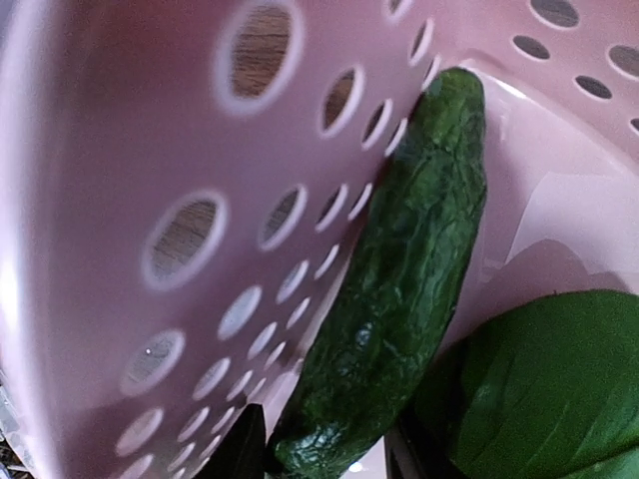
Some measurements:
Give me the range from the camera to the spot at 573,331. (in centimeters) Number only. 7.0
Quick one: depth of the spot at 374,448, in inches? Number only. 4.2
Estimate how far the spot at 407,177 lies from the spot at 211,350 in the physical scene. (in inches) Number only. 2.1
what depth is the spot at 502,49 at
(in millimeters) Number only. 65
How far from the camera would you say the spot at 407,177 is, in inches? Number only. 2.7
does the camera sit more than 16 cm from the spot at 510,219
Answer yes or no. No
